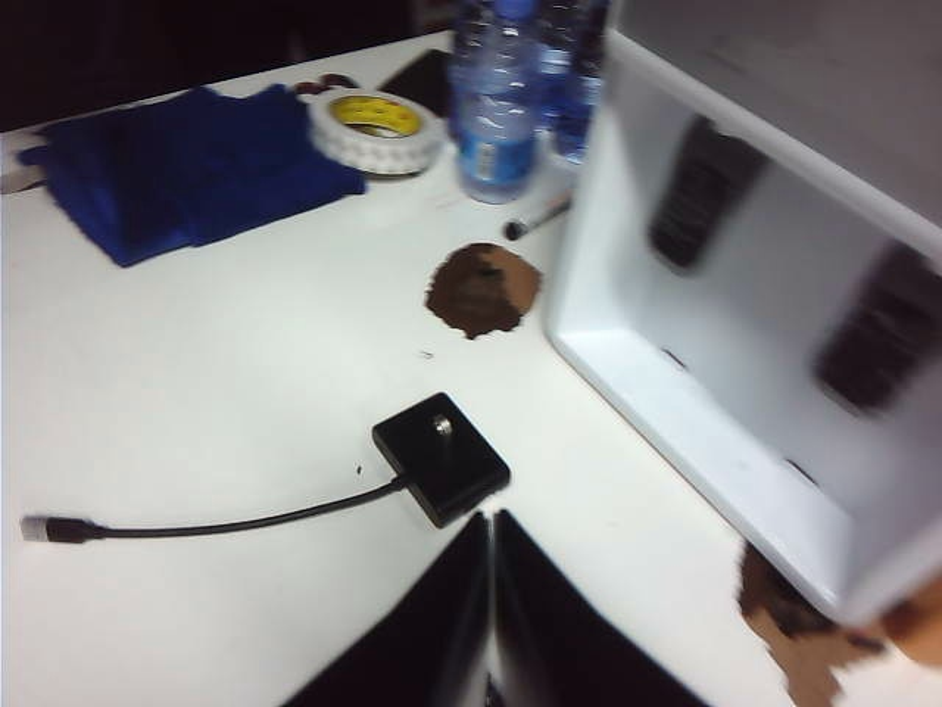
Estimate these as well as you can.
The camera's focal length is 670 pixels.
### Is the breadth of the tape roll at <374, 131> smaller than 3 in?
Nope.

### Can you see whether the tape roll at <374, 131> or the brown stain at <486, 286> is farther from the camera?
The tape roll.

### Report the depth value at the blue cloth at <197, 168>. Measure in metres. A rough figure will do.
About 0.57 m.

